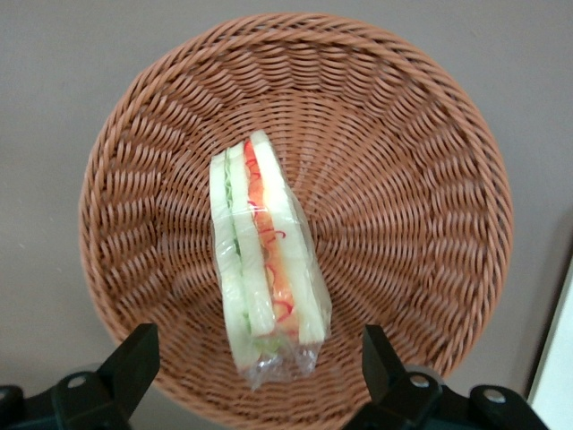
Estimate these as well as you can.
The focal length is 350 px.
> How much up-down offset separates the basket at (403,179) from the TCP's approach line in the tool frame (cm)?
up: 6.5 cm
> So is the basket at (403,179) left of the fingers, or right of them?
right
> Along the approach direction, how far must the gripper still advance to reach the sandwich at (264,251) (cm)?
approx. 3.3 cm
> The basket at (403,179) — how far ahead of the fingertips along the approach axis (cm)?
approx. 11.4 cm
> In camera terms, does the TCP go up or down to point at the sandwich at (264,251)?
up
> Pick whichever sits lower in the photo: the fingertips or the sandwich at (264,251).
the fingertips
